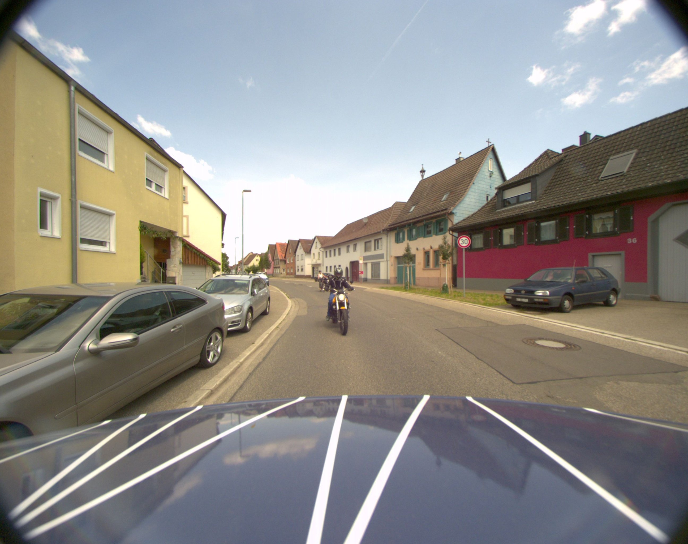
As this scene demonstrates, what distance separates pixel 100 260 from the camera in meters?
7.66

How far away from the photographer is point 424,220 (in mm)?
21215

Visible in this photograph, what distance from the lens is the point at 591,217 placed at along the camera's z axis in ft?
36.3

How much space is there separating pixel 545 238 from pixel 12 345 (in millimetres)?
17788

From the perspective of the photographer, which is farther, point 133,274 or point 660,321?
point 133,274

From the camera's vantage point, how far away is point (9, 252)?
17.7 feet

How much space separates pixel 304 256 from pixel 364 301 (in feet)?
149

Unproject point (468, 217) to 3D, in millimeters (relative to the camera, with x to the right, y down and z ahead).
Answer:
(9768, -4548, 19205)

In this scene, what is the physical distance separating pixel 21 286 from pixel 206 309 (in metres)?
5.39

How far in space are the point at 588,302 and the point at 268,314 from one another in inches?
434

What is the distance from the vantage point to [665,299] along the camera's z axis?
30.4 ft

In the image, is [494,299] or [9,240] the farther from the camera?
[494,299]

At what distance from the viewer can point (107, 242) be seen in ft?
26.3

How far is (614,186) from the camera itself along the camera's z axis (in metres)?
10.4

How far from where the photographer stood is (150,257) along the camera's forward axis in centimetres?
1201

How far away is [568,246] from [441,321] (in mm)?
9416

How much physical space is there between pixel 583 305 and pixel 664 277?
4906 mm

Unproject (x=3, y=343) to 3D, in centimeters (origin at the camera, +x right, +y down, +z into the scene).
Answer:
(-354, 71, 250)

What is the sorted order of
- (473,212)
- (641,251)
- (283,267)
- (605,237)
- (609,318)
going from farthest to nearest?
1. (283,267)
2. (473,212)
3. (605,237)
4. (641,251)
5. (609,318)

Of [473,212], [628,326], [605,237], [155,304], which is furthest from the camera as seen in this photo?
[473,212]

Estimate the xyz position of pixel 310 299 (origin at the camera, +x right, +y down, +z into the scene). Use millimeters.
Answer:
(-2202, 1585, 15398)

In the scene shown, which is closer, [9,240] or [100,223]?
[9,240]

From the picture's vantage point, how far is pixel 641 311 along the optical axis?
7980 mm
